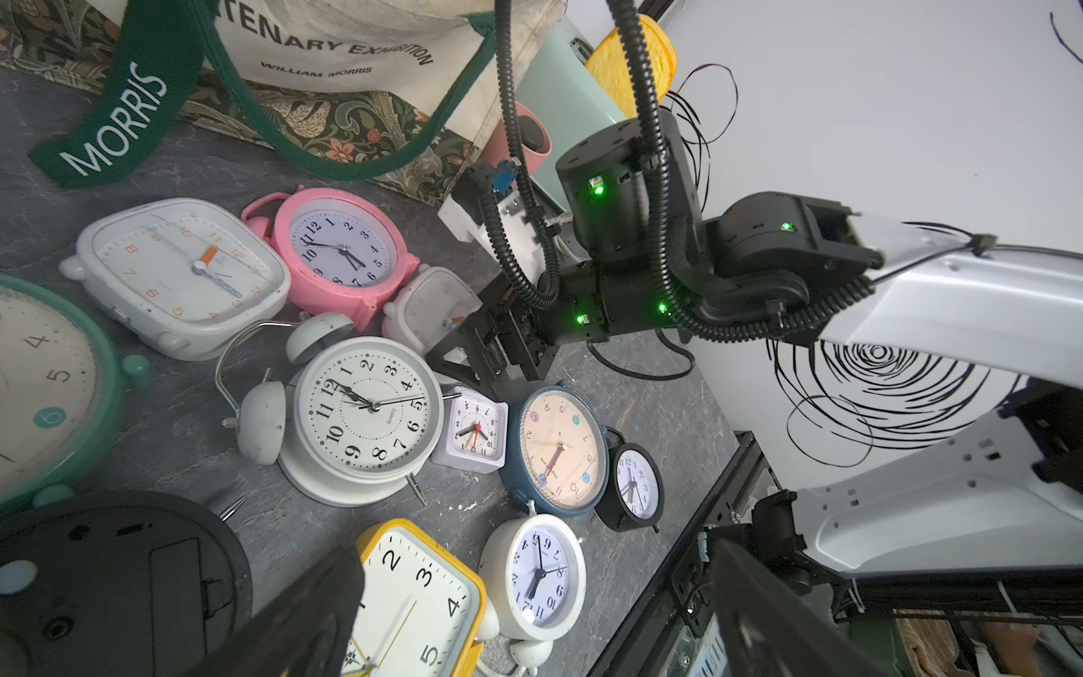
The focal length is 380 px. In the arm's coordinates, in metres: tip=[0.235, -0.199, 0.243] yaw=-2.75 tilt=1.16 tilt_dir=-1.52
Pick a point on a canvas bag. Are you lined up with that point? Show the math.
Canvas bag: pixel (227, 29)
Spot straight below the gripper: (324, 586)
Offset right in the picture: about -0.159 m
Offset up in the picture: about 0.268 m
Picture right, in the arm's axes = (cos(yaw), sin(yaw)) = (cos(-2.75), sin(-2.75)) = (-0.924, -0.382)
Picture up, in the arm's axes = (-sin(yaw), cos(yaw)) = (0.382, -0.924)
Move = offset right * picture right + offset up * picture up = -0.159 * (-0.924, -0.382) + 0.268 * (0.382, -0.924) = (0.249, -0.187) m
Target = tip + move = (0.235, -0.199) + (0.249, -0.187) = (0.484, -0.386) m
Distance to move = sqrt(0.249^2 + (-0.187)^2) = 0.311 m
Lined up (within 0.02 m)? 0.311 >= 0.02, so no
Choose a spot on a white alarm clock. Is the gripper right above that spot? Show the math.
White alarm clock: pixel (171, 264)
Spot straight below the gripper: (324, 586)
Offset right in the picture: about -0.146 m
Offset up in the picture: about 0.163 m
Picture right, in the arm's axes = (cos(yaw), sin(yaw)) = (cos(-2.75), sin(-2.75)) = (-0.924, -0.382)
Picture up, in the arm's axes = (-sin(yaw), cos(yaw)) = (0.382, -0.924)
Move = offset right * picture right + offset up * picture up = -0.146 * (-0.924, -0.382) + 0.163 * (0.382, -0.924) = (0.197, -0.095) m
Target = tip + move = (0.235, -0.199) + (0.197, -0.095) = (0.432, -0.294) m
Distance to move = sqrt(0.197^2 + (-0.095)^2) = 0.219 m
Lined up (within 0.02 m)? 0.219 >= 0.02, so no
